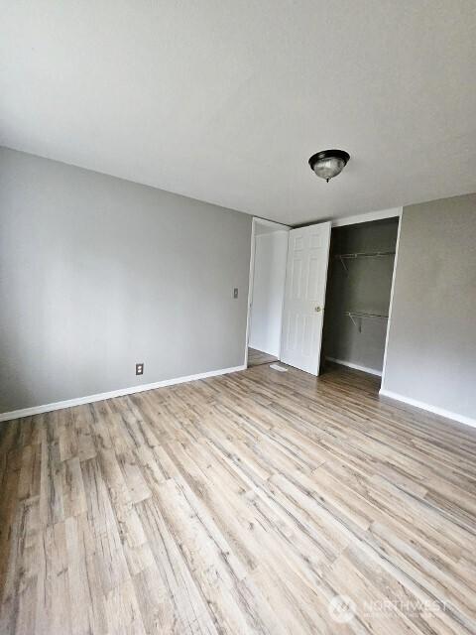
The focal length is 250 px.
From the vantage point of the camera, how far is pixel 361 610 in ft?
3.23

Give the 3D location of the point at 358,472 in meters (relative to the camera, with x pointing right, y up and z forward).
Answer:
(0.83, -1.07, 1.75)

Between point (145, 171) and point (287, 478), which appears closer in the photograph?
point (287, 478)

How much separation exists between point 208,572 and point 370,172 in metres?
2.81

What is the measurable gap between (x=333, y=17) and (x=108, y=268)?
2.36 metres

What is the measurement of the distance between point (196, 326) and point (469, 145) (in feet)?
9.41

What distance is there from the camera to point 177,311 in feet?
9.95

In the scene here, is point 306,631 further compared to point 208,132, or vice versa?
point 208,132

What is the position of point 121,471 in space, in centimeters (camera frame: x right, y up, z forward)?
(-76, -101, 165)

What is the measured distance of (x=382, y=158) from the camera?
1884 millimetres

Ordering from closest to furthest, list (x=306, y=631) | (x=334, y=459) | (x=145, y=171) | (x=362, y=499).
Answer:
(x=306, y=631), (x=362, y=499), (x=334, y=459), (x=145, y=171)

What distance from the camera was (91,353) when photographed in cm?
252

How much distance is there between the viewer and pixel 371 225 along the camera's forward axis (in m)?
3.88

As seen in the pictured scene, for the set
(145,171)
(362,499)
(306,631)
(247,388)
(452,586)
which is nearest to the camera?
(306,631)

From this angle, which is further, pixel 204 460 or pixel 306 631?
pixel 204 460

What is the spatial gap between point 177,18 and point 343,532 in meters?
2.45

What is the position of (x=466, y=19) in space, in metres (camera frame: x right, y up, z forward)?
(0.85, 1.11, 0.95)

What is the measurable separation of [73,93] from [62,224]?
1138mm

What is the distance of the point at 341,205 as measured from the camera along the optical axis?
2982 mm

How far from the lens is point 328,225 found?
3.40 meters

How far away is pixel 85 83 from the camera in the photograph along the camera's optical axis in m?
1.36

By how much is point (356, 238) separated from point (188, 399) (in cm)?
355

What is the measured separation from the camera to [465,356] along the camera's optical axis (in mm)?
2496
